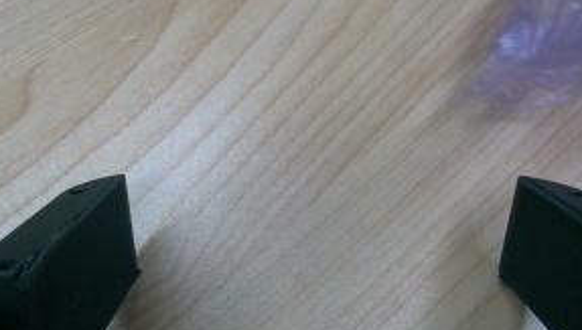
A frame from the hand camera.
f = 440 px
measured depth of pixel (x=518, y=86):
5.0 inches
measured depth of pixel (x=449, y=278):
4.0 inches
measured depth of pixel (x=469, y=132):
4.7 inches
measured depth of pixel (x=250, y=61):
5.1 inches
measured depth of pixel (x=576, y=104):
4.9 inches
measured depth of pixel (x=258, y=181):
4.4 inches
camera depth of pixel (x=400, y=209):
4.3 inches
